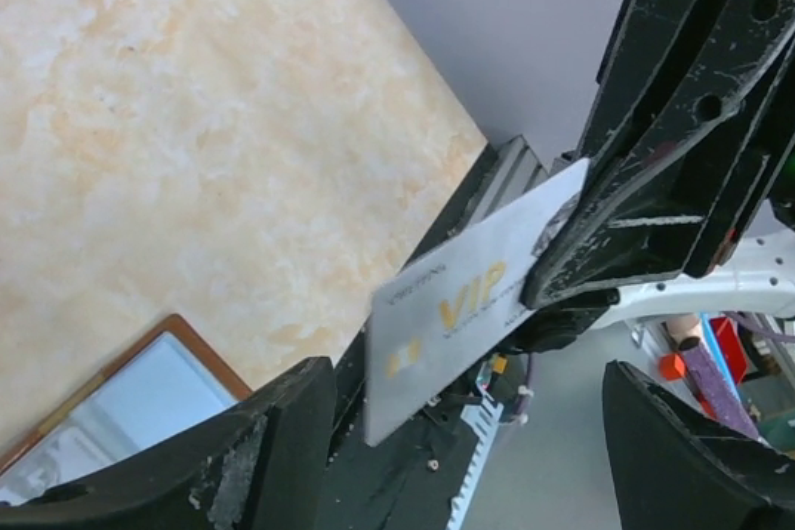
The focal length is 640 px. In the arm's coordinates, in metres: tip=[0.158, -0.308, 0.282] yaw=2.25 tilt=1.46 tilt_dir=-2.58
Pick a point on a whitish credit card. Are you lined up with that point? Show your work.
Whitish credit card: pixel (446, 310)
Where the gripper would land, going straight down: (414, 396)
Gap right in the picture ≈ -0.004 m
Gap up in the picture ≈ 0.017 m
Picture right, in the arm's axes = (cos(yaw), sin(yaw)) = (cos(2.25), sin(2.25)) = (-0.628, 0.778)
Picture up, in the arm's axes = (-sin(yaw), cos(yaw)) = (-0.778, -0.628)
Move = gap right · picture right + gap up · picture up = -0.004 · (-0.628, 0.778) + 0.017 · (-0.778, -0.628) = (-0.011, -0.014) m
Goal = tip + move = (0.158, -0.308) + (-0.011, -0.014) = (0.147, -0.322) m
Length of the move = √((-0.011)² + (-0.014)²) = 0.018 m
Lined up (within 0.02 m)? 0.018 < 0.02, so yes
